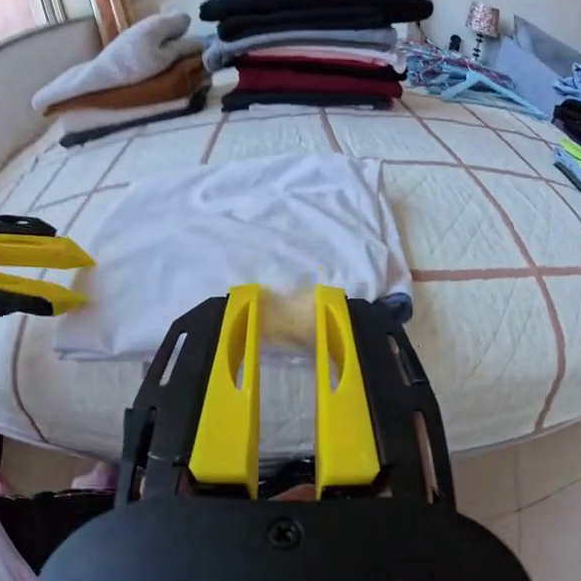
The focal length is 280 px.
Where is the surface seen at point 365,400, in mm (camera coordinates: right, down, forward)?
(21, 30, 72)

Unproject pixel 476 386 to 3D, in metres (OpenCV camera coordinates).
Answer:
(0.161, 0.078, 0.200)

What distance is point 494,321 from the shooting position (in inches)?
8.51

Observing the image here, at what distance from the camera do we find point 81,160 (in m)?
0.480

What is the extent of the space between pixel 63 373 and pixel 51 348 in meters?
0.037

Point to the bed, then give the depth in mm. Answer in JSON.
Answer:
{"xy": [490, 235], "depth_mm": 273}

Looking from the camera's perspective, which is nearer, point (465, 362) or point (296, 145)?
point (465, 362)

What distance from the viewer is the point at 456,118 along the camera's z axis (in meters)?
0.501

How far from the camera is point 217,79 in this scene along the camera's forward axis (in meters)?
0.714

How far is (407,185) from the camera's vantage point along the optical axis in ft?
1.063

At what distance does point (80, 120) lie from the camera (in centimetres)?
48.6

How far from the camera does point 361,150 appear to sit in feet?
1.251

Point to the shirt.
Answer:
[230,245]

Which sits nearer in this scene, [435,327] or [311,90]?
[435,327]

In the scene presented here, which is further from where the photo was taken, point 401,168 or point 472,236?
point 401,168

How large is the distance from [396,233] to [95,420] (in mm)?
332

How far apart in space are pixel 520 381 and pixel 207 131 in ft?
1.920

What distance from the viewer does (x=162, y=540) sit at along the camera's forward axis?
0.118 ft

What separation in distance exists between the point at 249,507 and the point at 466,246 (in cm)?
30.7
